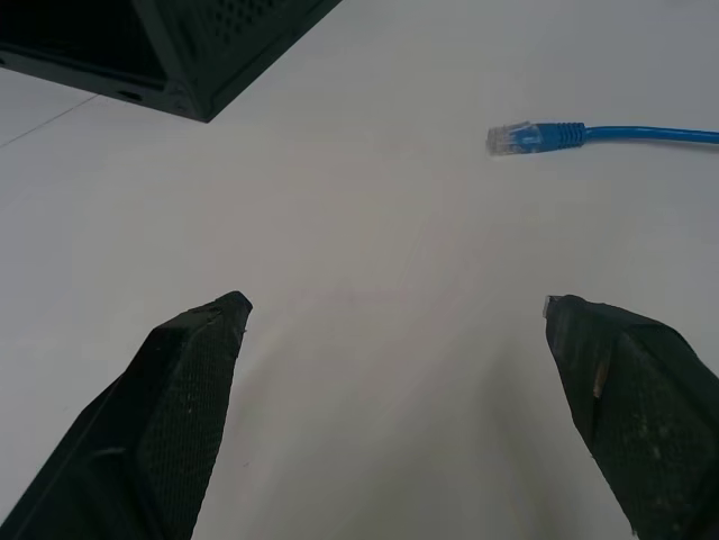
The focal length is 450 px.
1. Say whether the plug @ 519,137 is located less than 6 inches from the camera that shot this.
No
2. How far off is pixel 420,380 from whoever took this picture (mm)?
141 millimetres
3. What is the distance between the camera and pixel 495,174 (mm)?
194 millimetres
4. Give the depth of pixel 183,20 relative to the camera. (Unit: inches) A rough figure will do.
8 inches
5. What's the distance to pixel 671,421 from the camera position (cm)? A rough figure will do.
6 centimetres
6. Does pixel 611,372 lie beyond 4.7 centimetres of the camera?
Yes
